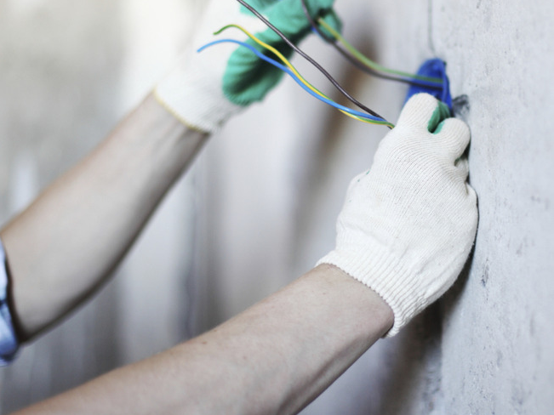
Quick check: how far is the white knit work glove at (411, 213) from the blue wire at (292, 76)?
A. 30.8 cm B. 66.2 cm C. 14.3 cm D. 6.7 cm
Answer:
C
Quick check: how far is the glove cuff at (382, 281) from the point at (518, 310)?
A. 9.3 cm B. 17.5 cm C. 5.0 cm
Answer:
A
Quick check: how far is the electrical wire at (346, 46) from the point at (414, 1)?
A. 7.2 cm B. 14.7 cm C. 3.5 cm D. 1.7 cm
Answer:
A
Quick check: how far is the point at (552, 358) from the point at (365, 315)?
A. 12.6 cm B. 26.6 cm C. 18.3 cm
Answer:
A
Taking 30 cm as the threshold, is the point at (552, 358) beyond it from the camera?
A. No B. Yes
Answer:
B
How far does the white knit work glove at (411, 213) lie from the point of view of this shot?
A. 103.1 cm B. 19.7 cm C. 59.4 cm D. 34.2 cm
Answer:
C
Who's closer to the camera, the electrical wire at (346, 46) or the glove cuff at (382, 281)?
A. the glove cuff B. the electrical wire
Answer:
A
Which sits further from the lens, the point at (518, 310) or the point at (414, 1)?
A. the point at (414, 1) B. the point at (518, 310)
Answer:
A
